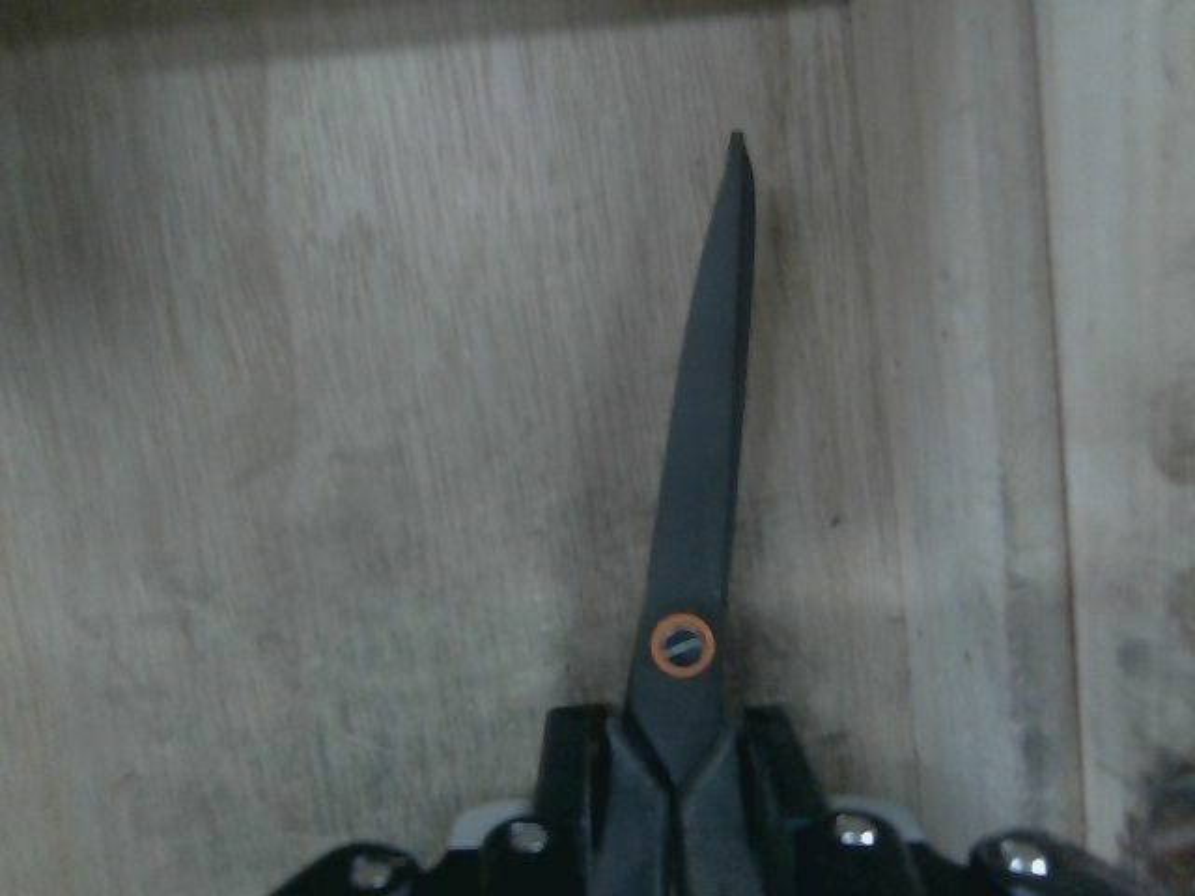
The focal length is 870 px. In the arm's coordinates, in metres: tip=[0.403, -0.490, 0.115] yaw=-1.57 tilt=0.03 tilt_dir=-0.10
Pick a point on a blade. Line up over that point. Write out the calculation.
Blade: pixel (710, 411)
Where the gripper would land: (665, 760)
Error right in the picture: about 0.008 m
Error up in the picture: about 0.065 m
Picture right, in the arm's axes = (cos(yaw), sin(yaw)) = (cos(-1.57), sin(-1.57)) = (0.001, -1.000)
Picture up, in the arm's axes = (-sin(yaw), cos(yaw)) = (1.000, 0.001)
Move = error right * picture right + error up * picture up = 0.008 * (0.001, -1.000) + 0.065 * (1.000, 0.001) = (0.065, -0.008) m
New position = tip + move = (0.403, -0.490) + (0.065, -0.008) = (0.468, -0.498) m
Distance to move = sqrt(0.065^2 + (-0.008)^2) = 0.065 m
Lined up already (within 0.02 m)? 0.065 >= 0.02, so no
